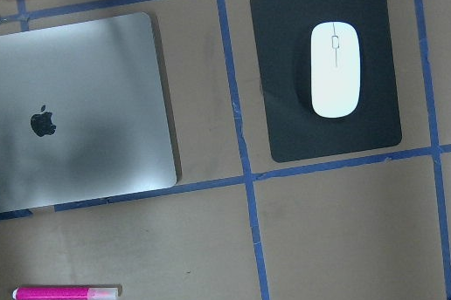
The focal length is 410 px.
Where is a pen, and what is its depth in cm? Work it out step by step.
Position in the image: (65, 293)
Edges: (12, 293), (120, 292)
Size in pixels = √((120 − 12)² + (293 − 292)²) = 108 px
Real size ≈ 13.5 cm
Depth = focal length × real size ÷ size in pixels = 410 × 13.5 ÷ 108 = 51.2 cm
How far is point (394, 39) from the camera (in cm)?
48.9
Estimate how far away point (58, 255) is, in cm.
51.6
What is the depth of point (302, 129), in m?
0.500
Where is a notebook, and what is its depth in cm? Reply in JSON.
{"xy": [64, 124], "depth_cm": 49.4}
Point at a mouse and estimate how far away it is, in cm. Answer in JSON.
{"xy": [336, 71], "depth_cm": 47.3}
